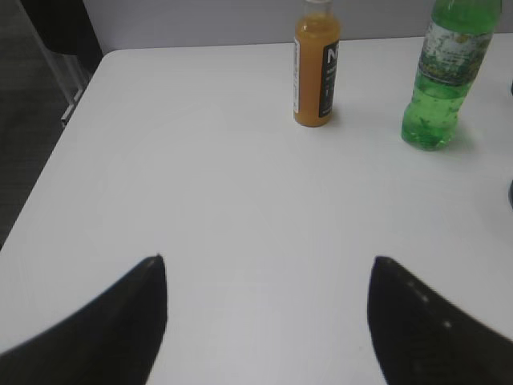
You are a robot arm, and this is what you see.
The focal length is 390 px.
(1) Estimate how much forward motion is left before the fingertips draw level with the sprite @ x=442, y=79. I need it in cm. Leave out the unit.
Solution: 29.7
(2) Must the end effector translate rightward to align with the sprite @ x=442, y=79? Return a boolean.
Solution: true
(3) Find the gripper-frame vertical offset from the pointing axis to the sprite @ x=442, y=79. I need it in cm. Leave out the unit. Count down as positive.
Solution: -3.0
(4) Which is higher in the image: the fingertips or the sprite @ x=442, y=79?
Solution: the sprite @ x=442, y=79
